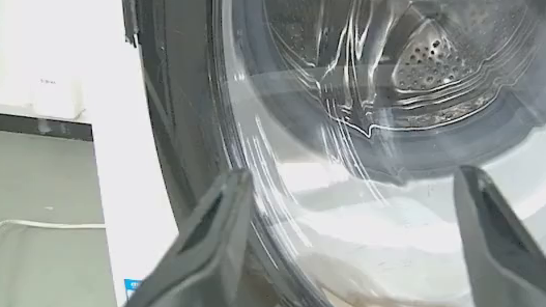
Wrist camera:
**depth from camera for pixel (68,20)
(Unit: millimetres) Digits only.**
1098

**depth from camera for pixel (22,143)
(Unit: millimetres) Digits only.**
1220

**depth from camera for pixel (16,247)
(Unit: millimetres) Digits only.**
908

